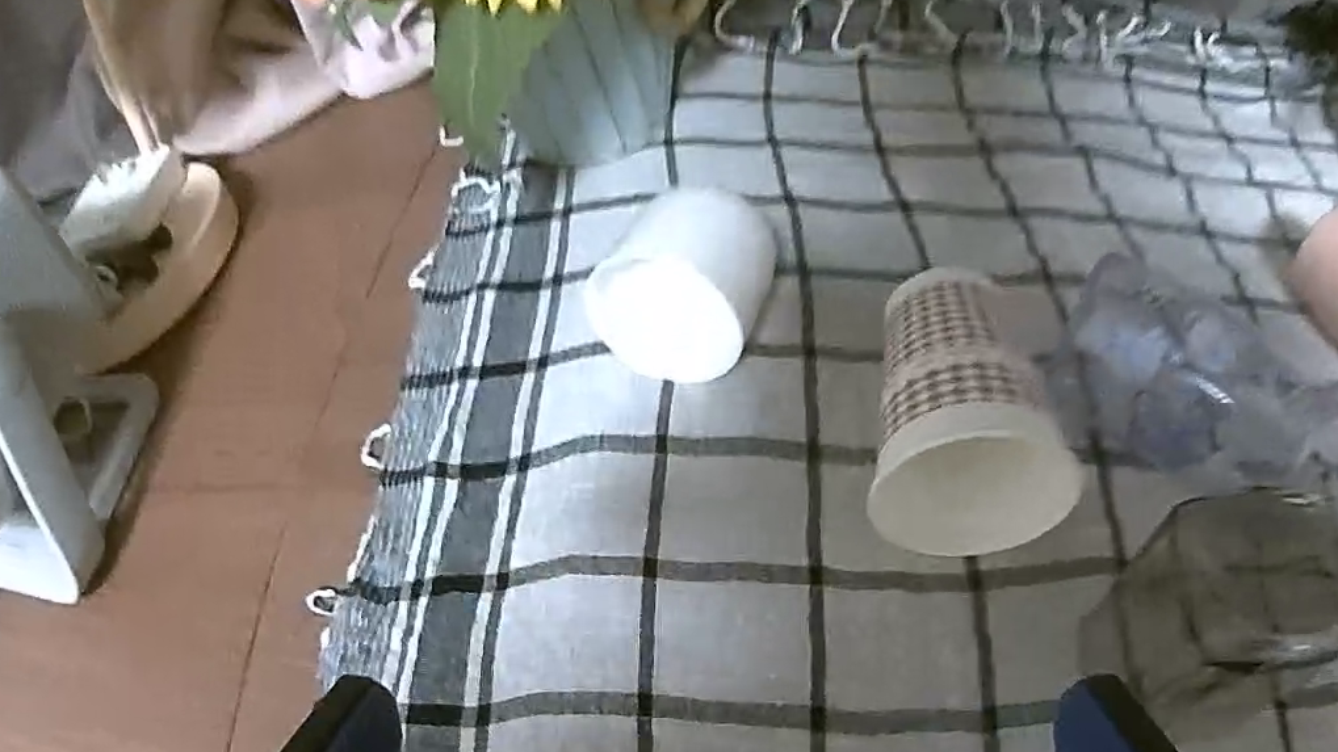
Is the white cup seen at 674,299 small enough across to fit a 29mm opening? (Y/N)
N.
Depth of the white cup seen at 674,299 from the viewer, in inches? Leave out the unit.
12.4
